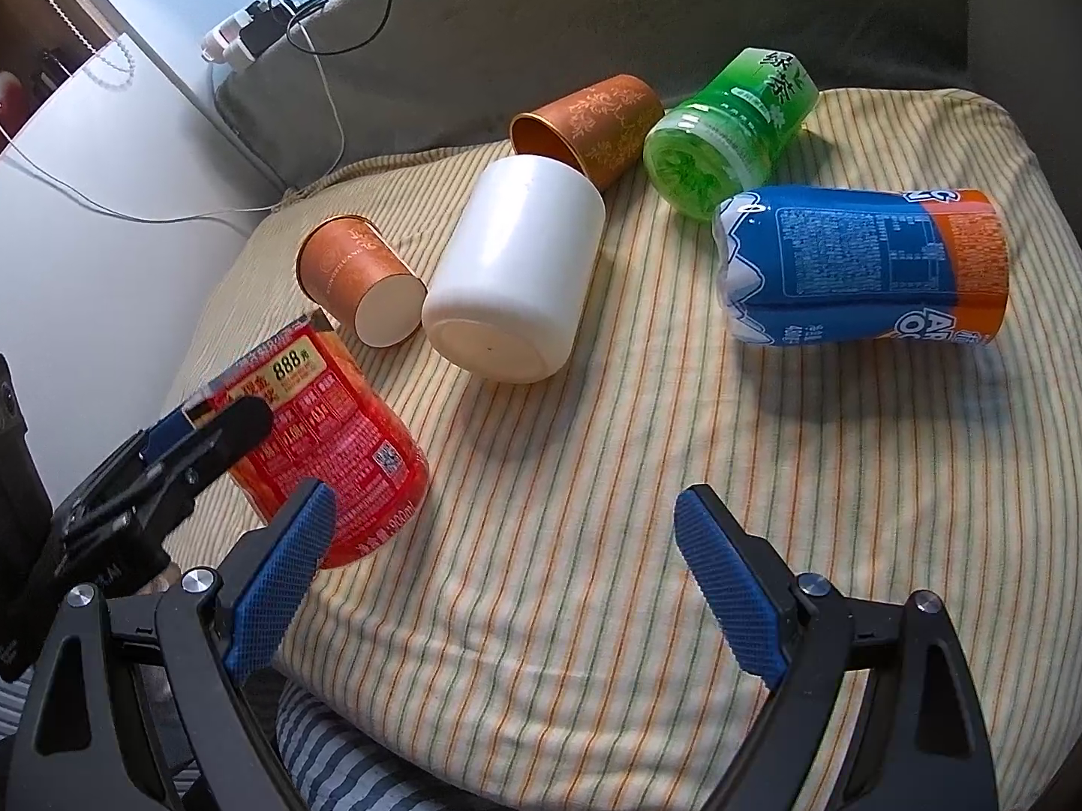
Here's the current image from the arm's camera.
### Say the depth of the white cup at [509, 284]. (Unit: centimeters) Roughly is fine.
18 cm

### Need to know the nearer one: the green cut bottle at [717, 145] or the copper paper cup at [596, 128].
The green cut bottle

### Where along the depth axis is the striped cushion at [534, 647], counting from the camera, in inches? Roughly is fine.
6 in

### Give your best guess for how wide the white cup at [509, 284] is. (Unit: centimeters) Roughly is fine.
7 cm

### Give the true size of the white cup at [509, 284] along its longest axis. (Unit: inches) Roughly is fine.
4 in

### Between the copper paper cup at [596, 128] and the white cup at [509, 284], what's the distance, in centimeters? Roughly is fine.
13 cm

